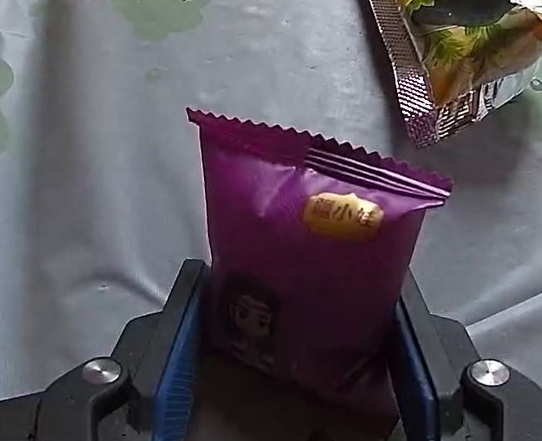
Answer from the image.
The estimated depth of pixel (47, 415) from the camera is 0.069 m.
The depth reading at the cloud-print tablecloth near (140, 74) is 0.170 m.
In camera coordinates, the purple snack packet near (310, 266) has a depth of 0.094 m.
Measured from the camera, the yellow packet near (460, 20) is 0.138 m away.
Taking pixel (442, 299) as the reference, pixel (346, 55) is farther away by 0.046 m.
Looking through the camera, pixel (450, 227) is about 0.137 m away.
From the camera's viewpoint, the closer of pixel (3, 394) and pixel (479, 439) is pixel (479, 439).
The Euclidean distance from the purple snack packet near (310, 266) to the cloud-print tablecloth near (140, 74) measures 0.109 m.
